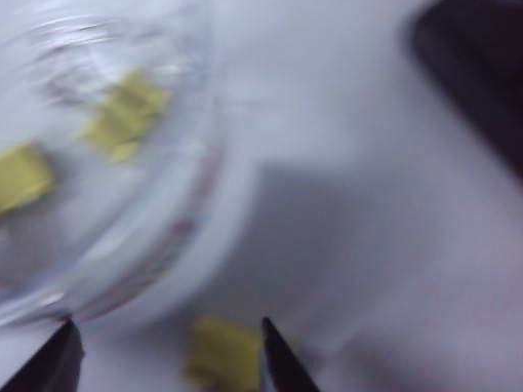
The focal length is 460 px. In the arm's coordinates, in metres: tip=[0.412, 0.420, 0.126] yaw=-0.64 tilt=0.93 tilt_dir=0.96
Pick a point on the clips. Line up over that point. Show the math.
Clips: pixel (121, 115)
Going straight down, the gripper lands at: (191, 327)
Offset right in the picture ≈ -0.022 m
Offset up in the picture ≈ 0.060 m
Picture right, in the arm's axes = (cos(yaw), sin(yaw)) = (cos(-0.64), sin(-0.64)) = (0.802, -0.597)
Picture up, in the arm's axes = (-sin(yaw), cos(yaw)) = (0.597, 0.802)
Move = offset right * picture right + offset up * picture up = -0.022 * (0.802, -0.597) + 0.060 * (0.597, 0.802) = (0.018, 0.061) m
New position = tip + move = (0.412, 0.420) + (0.018, 0.061) = (0.430, 0.481) m
Length of the move = sqrt(0.018^2 + 0.061^2) = 0.064 m
Already lined up (within 0.02 m)? 0.064 >= 0.02, so no
